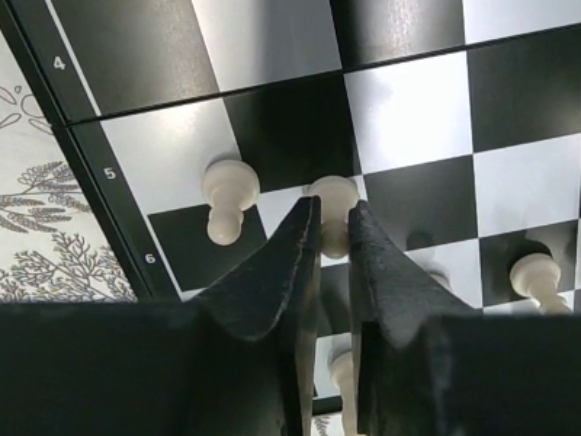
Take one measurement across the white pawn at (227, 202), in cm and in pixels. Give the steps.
Actual size ~ 1.3 cm
Opposite edges: (206, 202), (254, 202)
Size in the image = 254 - 206 = 48 px
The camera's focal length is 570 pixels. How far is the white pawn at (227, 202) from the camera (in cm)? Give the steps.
Distance from the camera = focal length * actual size / size in the image = 570 * 1.3 / 48 = 15.4 cm
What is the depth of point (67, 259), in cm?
19.0
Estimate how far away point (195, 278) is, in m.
0.176
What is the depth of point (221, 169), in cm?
15.2
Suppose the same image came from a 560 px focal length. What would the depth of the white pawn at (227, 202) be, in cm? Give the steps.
Distance from the camera = focal length * actual size / size in the image = 560 * 1.3 / 48 = 15.2 cm
